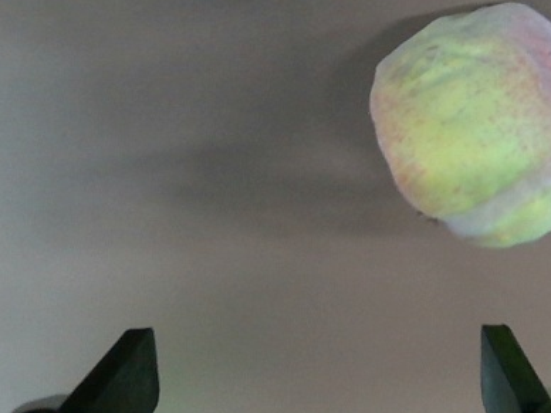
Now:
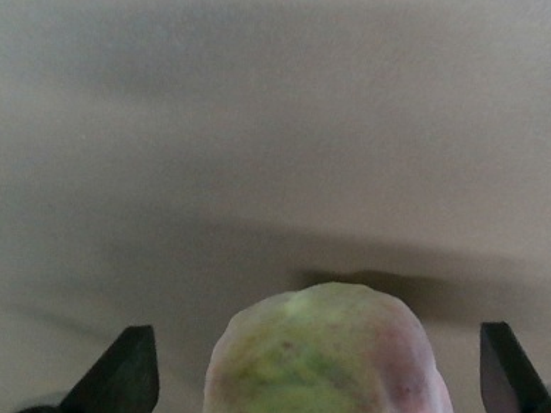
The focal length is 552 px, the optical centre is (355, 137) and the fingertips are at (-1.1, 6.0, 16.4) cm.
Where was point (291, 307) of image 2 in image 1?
[427, 27]
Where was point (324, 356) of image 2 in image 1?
[466, 43]
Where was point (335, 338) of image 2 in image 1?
[473, 31]
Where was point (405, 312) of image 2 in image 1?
[531, 9]
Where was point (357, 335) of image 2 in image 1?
[491, 24]
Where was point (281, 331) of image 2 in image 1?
[424, 44]
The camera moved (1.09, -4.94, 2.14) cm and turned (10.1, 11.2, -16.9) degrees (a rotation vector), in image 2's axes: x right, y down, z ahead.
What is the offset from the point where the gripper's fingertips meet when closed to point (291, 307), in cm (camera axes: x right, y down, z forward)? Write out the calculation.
Match in image 1: (427, 27)
Lens distortion: small
Corrected for the turn = (427, 27) rotated by (-10.1, -11.2, 16.9) degrees = (334, 134)
Parallax in y = 134 − 307 = -173 px
Pixels from centre = 134 − 137 = -3 px
Depth = (focal length × move down − pixels from centre × move ahead) / parallax = (552 × (-4.94) − (-3) × 2.14) / (-173) = (-2726.88 − (-6.42)) / (-173) = -2720.46 / (-173) = 15.7 cm
Right of the camera = (x − centre x) × depth / focal length = (291 − 355) × 15.7 / 552 = -1.8 cm
Down from the camera = (y − centre y) × depth / focal length = (307 − 137) × 15.7 / 552 = 4.8 cm
From the fingertips = (right, down, depth) − fingertips = (-1.8, 4.8, 15.7) − (-1.1, 6.0, 16.4) = (-0.7, -1.2, -0.7) cm
Between the fingers? maybe
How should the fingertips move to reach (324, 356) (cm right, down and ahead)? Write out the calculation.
Match in image 1: (466, 43)
Lens distortion: small
Corrected for the turn = (466, 43) rotated by (-10.1, -11.2, 16.9) degrees = (365, 161)
Parallax in y = 161 − 356 = -195 px
Pixels from centre = 161 − 137 = 24 px
Depth = (focal length × move down − pixels from centre × move ahead) / parallax = (552 × (-4.94) − 24 × 2.14) / (-195) = (-2726.88 − 51.36) / (-195) = -2778.24 / (-195) = 14.2 cm
Right of the camera = (x − centre x) × depth / focal length = (324 − 355) × 14.2 / 552 = -0.8 cm
Down from the camera = (y − centre y) × depth / focal length = (356 − 137) × 14.2 / 552 = 5.6 cm
From the fingertips = (right, down, depth) − fingertips = (-0.8, 5.6, 14.2) − (-1.1, 6.0, 16.4) = (0.3, -0.4, -2.2) cm
Between the fingers? yes
